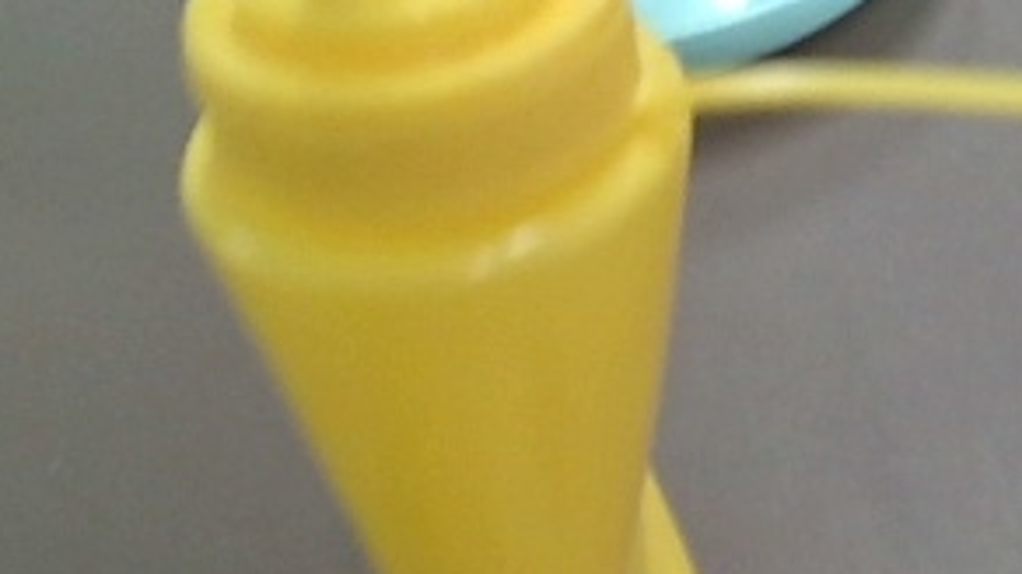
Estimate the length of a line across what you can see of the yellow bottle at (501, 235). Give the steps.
True span ≈ 3.9 cm
Endpoints: (261, 349), (686, 149)
Apparent span = sqrt((686 - 261)^2 + (349 - 149)^2) = 470 px
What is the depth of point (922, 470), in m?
0.256
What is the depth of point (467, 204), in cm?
10.3
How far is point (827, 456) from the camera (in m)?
0.261
